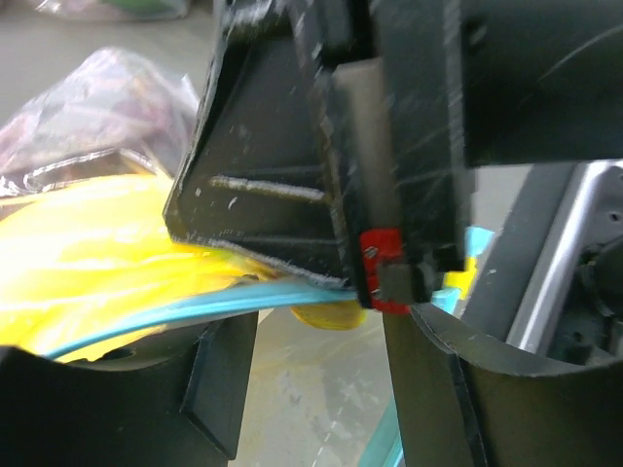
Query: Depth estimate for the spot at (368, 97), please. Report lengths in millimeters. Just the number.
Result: 58
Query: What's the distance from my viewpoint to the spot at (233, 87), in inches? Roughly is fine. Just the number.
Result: 4
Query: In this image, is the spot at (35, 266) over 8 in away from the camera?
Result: no
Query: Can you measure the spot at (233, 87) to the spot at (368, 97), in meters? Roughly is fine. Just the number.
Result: 0.05
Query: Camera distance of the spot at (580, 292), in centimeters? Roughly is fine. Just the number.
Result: 25
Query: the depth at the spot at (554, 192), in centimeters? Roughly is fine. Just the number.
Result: 30
